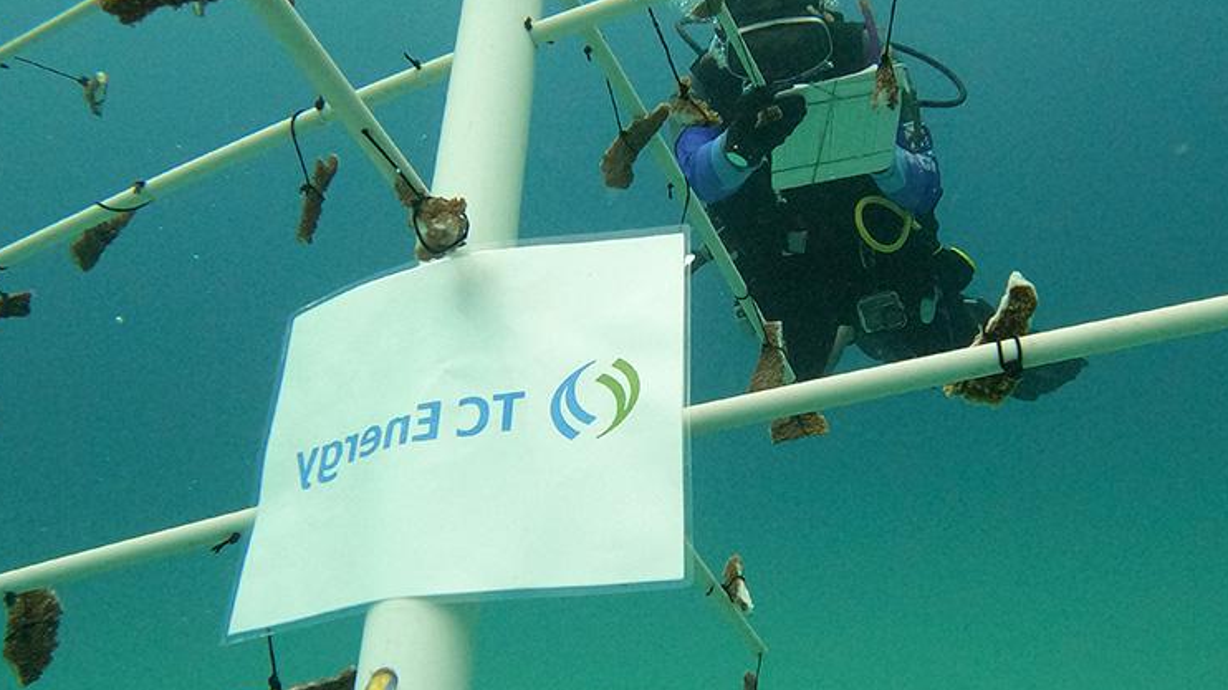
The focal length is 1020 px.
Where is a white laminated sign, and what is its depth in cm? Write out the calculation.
Position in the image: (479, 436)
Endpoints: (245, 555), (682, 333)
Span in the image = √((682 − 245)² + (555 − 333)²) = 490 px
Physical span ≈ 28.7 cm
Depth = focal length × physical span / span in the image = 1020 × 28.7 / 490 = 59.7 cm
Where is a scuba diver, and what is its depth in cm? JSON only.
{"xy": [833, 214], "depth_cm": 190.9}
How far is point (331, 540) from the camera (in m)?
0.596
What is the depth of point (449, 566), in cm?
56.2
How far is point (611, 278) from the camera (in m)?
0.605
